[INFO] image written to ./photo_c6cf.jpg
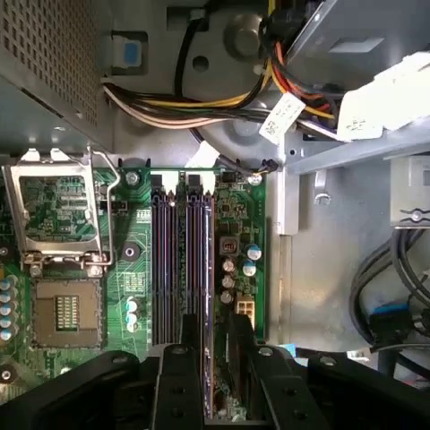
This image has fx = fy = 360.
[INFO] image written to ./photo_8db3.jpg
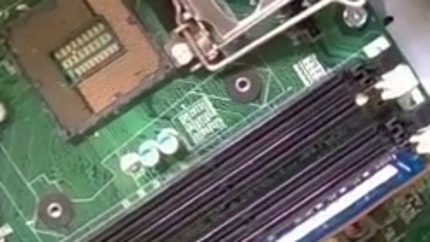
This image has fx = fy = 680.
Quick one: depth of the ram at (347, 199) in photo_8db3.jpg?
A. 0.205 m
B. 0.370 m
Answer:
A.
